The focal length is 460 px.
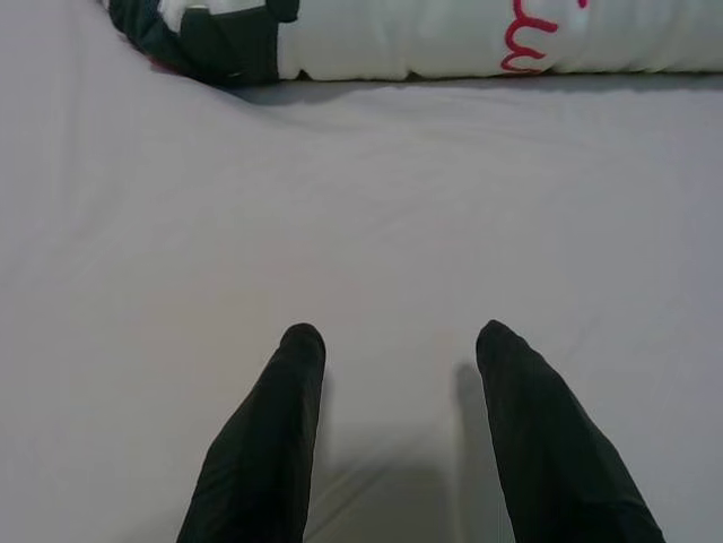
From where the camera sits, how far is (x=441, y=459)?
0.125 m

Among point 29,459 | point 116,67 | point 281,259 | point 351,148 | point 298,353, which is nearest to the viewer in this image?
point 298,353

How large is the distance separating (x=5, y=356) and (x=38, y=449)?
1.62 inches

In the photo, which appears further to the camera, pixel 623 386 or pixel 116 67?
pixel 116 67

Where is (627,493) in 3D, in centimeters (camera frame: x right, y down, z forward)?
(3.5, 3.0, 6.2)

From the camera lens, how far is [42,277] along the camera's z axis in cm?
17.7

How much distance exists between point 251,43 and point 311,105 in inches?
1.52

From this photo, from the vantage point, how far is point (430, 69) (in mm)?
221

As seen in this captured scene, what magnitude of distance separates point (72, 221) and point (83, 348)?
6.8cm

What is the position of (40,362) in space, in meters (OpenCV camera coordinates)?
(-0.109, 0.031, 0.153)

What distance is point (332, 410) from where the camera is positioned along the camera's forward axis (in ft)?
0.444

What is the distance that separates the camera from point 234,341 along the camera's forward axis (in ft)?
0.500

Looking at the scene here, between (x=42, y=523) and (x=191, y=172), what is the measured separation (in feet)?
0.459

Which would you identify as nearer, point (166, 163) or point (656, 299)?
point (656, 299)

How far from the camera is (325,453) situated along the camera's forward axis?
12.8 centimetres

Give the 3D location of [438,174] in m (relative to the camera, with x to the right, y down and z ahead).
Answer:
(0.031, -0.041, 0.194)

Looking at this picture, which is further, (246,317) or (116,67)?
(116,67)

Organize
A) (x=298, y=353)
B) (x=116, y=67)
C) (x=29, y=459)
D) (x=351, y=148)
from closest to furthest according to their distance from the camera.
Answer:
(x=298, y=353)
(x=29, y=459)
(x=351, y=148)
(x=116, y=67)

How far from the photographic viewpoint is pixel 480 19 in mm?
198

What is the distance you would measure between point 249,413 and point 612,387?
0.366 ft

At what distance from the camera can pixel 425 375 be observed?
140mm

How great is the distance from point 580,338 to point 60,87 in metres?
0.297

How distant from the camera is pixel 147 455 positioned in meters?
0.132
